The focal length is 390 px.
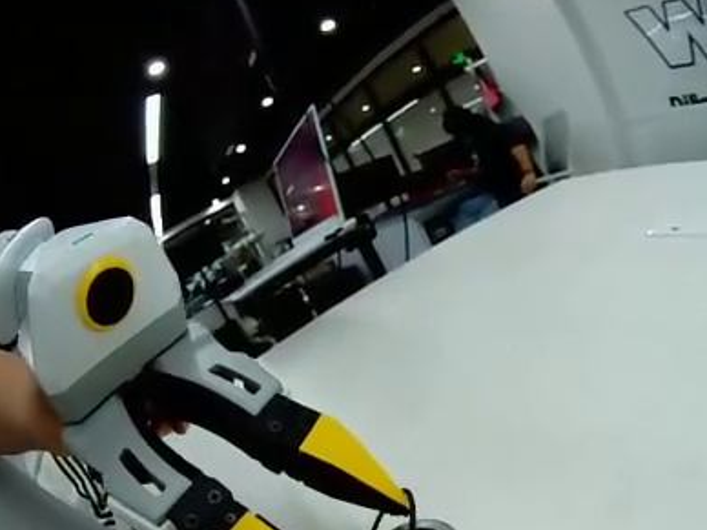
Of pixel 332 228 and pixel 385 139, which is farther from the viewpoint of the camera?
pixel 385 139

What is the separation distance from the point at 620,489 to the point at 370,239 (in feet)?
2.267

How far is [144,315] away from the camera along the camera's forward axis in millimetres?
143

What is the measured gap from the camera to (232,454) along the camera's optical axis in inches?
12.00

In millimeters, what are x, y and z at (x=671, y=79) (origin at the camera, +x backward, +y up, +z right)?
(-1221, 1019, 1397)

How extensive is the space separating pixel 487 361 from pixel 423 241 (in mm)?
1564

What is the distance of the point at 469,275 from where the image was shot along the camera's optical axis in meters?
0.480

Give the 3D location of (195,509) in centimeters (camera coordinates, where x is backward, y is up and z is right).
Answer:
(-10.4, -7.8, -5.7)

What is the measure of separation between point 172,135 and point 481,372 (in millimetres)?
3537

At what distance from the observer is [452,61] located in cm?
285.7

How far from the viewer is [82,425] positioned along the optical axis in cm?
12.3

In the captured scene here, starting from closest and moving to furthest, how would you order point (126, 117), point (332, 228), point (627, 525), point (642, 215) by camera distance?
1. point (627, 525)
2. point (642, 215)
3. point (332, 228)
4. point (126, 117)

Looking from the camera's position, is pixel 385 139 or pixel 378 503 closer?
pixel 378 503

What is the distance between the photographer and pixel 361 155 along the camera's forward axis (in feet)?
13.062

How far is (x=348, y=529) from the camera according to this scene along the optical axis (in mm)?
163

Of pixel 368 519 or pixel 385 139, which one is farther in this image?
pixel 385 139

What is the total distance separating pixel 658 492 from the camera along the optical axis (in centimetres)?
9.6

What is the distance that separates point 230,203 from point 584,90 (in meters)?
3.776

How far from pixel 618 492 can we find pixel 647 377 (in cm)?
8.2

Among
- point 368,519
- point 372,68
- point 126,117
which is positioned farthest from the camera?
point 372,68

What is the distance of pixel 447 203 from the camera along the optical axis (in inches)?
72.49

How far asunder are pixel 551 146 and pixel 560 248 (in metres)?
1.715

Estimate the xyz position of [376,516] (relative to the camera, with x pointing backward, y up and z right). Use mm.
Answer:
(-164, -125, 9)
